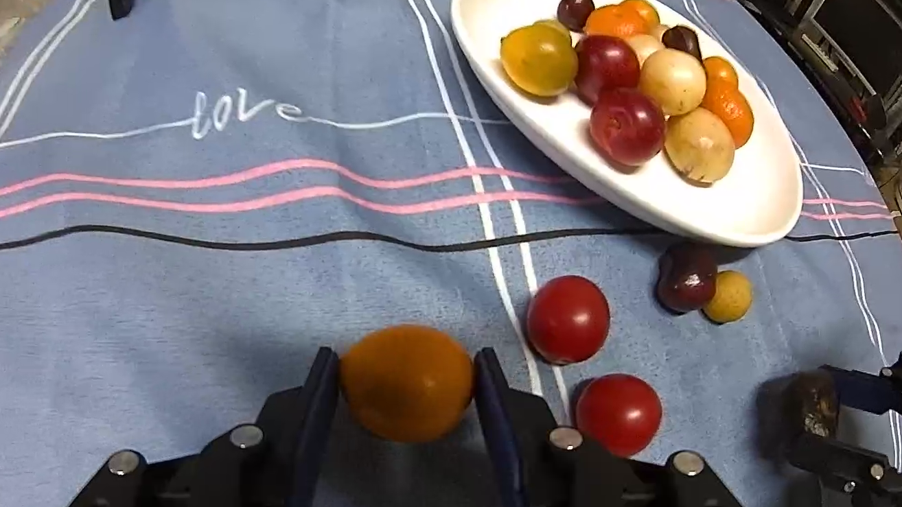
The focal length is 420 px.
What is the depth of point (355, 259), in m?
0.158
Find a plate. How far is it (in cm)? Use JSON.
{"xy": [753, 206], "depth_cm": 18.9}
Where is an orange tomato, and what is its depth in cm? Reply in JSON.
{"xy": [616, 20], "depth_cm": 21.9}
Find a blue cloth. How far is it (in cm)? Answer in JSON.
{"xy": [276, 95], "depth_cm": 19.9}
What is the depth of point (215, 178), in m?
0.172
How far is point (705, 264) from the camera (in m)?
0.153
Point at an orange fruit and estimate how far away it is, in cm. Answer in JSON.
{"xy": [406, 379], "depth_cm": 10.2}
